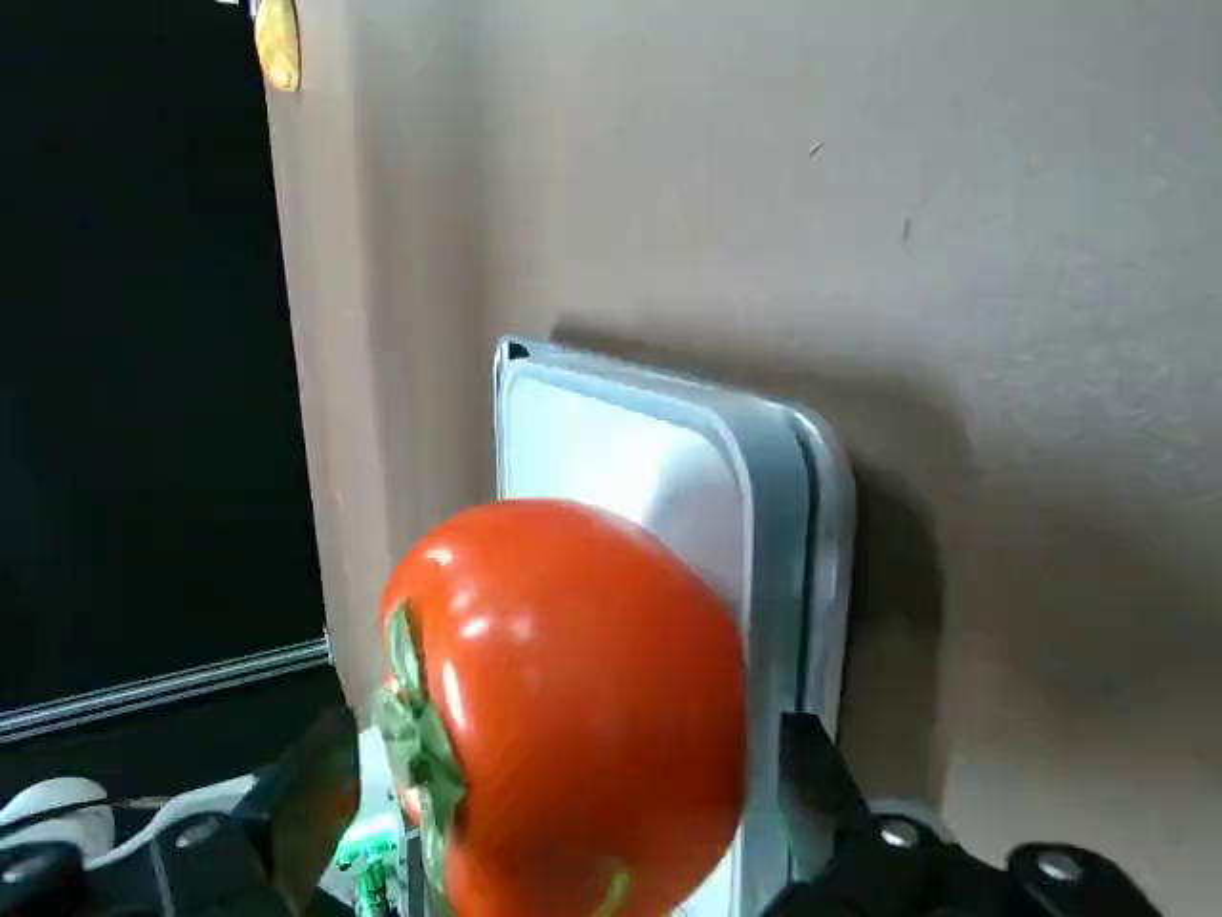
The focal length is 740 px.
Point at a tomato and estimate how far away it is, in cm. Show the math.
Location: (579, 654)
Opposite edges: (438, 708), (745, 708)
Size in the image = 745 - 438 = 307 px
Actual size ≈ 5.7 cm
Depth = focal length * actual size / size in the image = 740 * 5.7 / 307 = 13.7 cm
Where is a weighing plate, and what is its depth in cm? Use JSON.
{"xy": [736, 476], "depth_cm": 15.0}
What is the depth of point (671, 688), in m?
0.13
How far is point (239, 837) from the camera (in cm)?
9.7
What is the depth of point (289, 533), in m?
1.34
